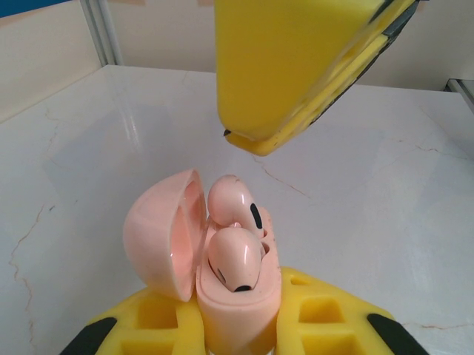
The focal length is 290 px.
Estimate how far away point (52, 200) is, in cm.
32.0
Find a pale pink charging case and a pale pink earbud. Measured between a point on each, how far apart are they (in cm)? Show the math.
Pale pink charging case: pixel (168, 233), depth ≈ 6.1 cm
Pale pink earbud: pixel (235, 251), depth ≈ 6.5 cm
Offset across the image ≈ 1.5 cm
Depth offset = 6.5 − 6.1 = 0.4 cm
Distance = √(offset across the image² + depth offset²) = √(1.5² + 0.4²) = 1.6 cm
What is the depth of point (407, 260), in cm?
24.5
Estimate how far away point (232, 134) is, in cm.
8.4
